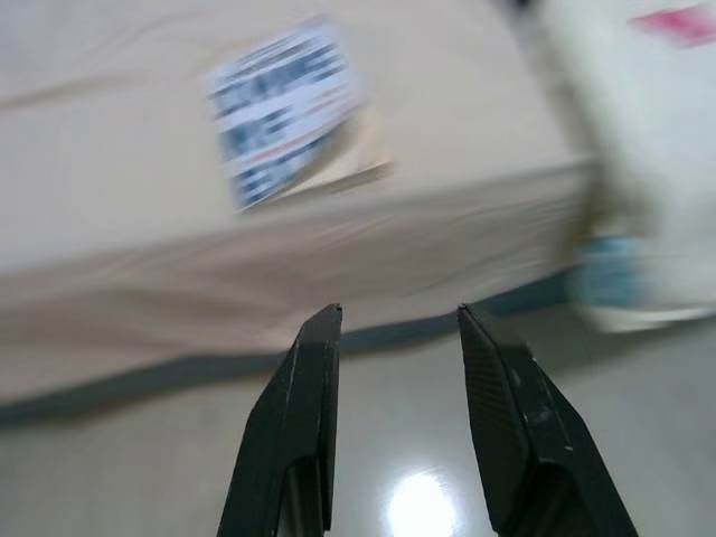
Q: Which is farther away in this picture, pixel column 307, row 405 or pixel column 36, row 246?
[A] pixel column 307, row 405
[B] pixel column 36, row 246
A: B
Q: Find the real distance, not the image one, between pixel column 670, row 250 and pixel column 307, row 405.
[A] 479 millimetres
[B] 1048 millimetres
[C] 1550 millimetres
[D] 708 millimetres
A: A
Q: I want to know how far pixel column 452, row 137 is from the camera.
[A] 670 millimetres
[B] 471 millimetres
A: B
Q: If you measured straight from the packet near column 284, row 111 to pixel column 452, row 137 with a ruler, what would you get?
[A] 383 millimetres
[B] 177 millimetres
[C] 260 millimetres
A: B
Q: How far away does the packet near column 284, row 111 sit from the point where this was shot?
[A] 240 millimetres
[B] 931 millimetres
[C] 1834 millimetres
[D] 472 millimetres
A: D
Q: Could you estimate how far pixel column 512, row 131 is from the camera?
[A] 694 millimetres
[B] 474 millimetres
[C] 221 millimetres
[D] 324 millimetres
A: B
